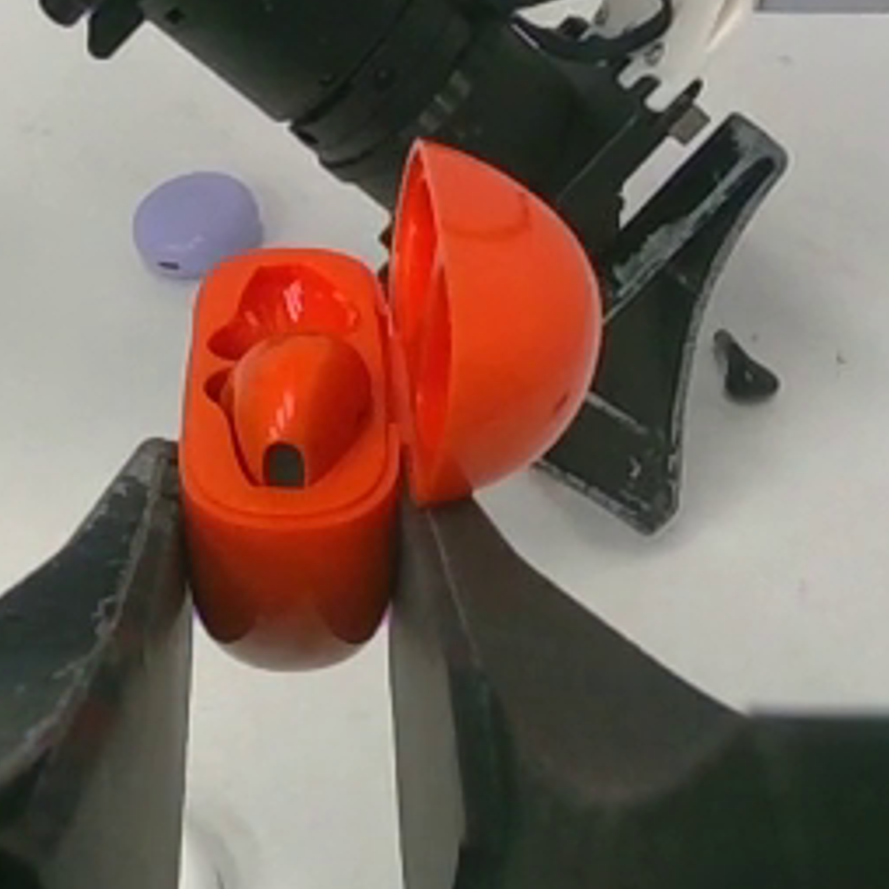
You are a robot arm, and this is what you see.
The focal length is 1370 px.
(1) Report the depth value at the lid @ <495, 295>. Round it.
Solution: Somewhere near 12 cm.
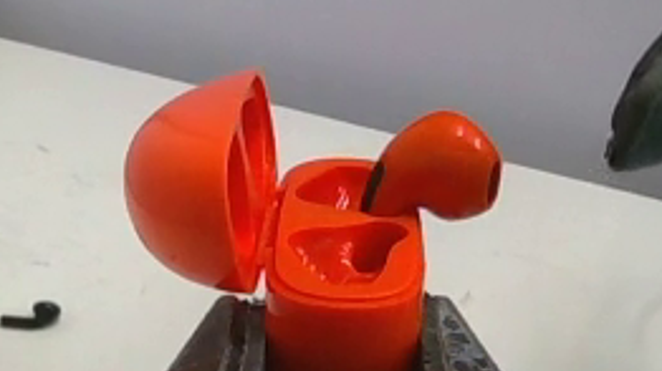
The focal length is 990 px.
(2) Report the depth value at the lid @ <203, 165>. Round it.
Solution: Somewhere near 12 cm.
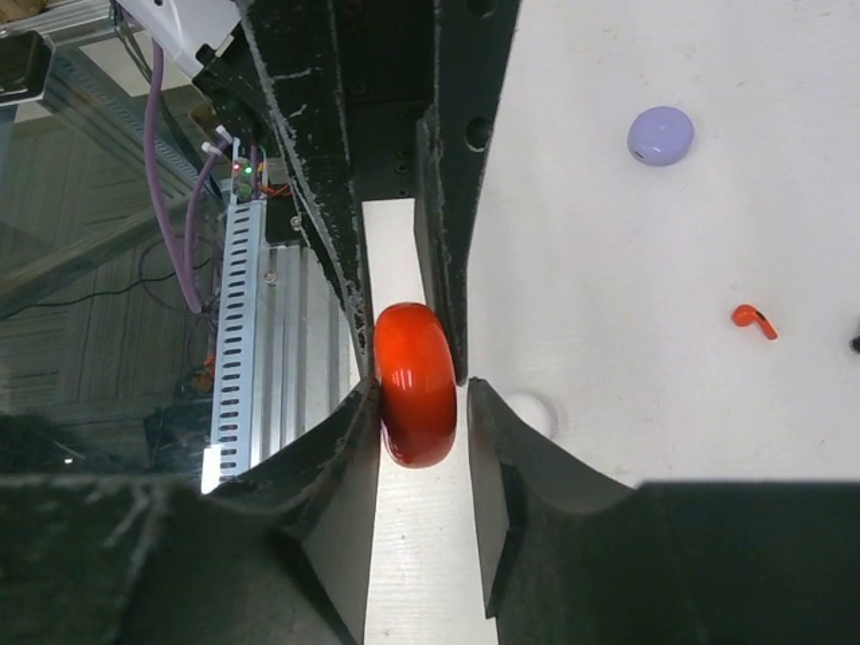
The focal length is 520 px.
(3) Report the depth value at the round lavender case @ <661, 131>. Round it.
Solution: Somewhere near 42 cm.
